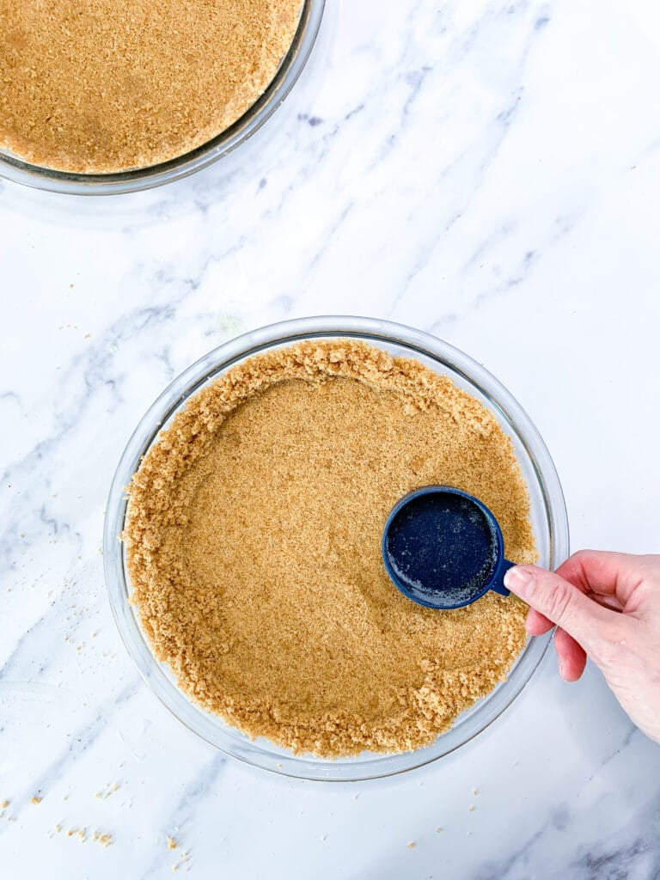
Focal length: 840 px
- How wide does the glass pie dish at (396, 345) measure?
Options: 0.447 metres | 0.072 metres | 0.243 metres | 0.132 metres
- 0.243 metres
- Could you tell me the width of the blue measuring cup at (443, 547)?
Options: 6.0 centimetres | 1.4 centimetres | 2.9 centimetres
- 6.0 centimetres
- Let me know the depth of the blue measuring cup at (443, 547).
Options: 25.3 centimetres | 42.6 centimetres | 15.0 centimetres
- 42.6 centimetres
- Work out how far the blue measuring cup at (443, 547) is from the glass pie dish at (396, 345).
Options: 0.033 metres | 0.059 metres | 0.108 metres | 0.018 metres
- 0.108 metres
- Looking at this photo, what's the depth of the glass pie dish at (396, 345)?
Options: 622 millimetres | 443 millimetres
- 443 millimetres
